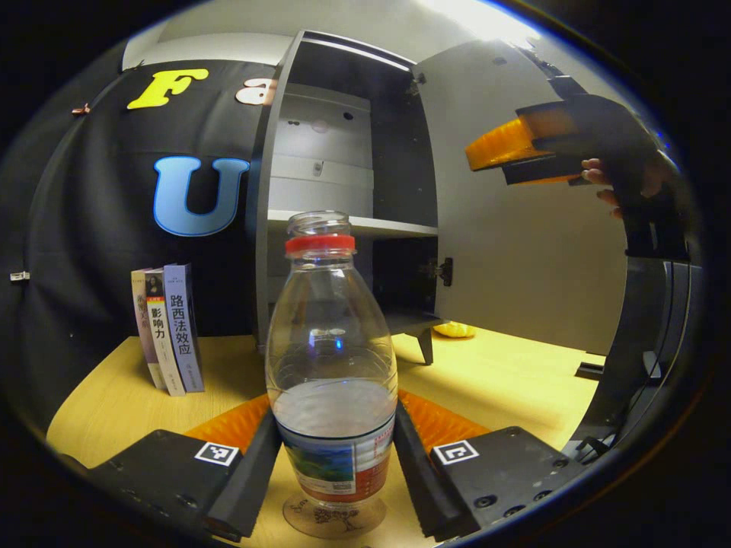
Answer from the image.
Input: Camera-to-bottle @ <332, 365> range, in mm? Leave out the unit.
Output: 84
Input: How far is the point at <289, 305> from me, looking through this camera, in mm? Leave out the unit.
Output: 94
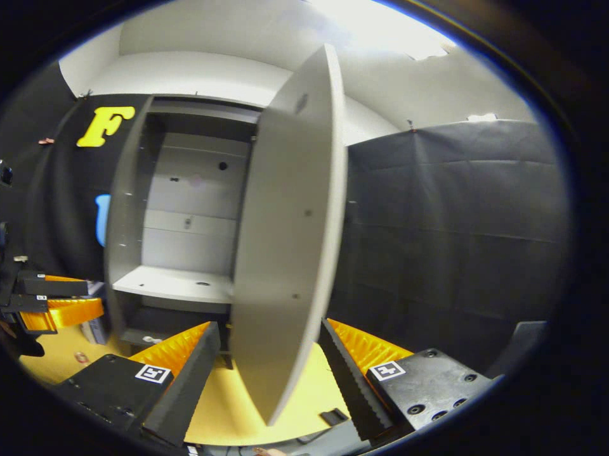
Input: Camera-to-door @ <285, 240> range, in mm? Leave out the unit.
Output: 258
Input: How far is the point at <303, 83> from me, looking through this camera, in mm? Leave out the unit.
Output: 260
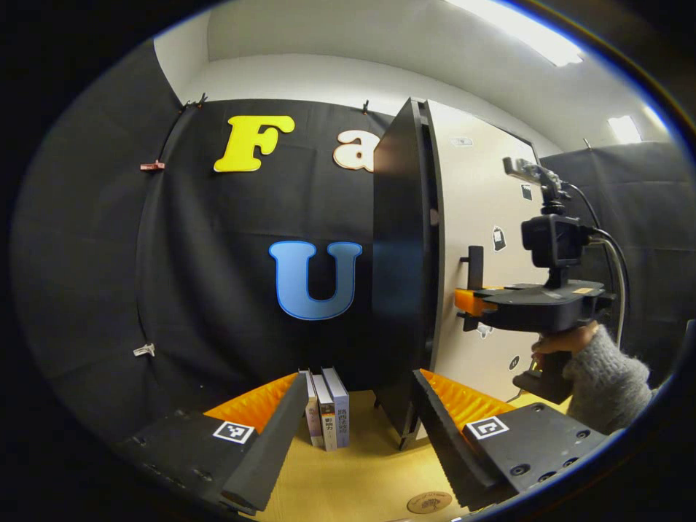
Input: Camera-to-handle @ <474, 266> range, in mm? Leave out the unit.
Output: 336
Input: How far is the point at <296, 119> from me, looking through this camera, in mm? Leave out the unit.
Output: 789
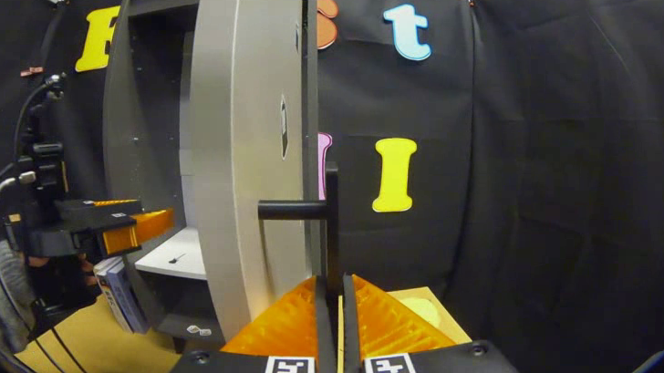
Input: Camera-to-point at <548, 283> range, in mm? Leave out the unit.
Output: 732
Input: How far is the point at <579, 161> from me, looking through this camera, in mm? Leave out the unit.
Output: 640
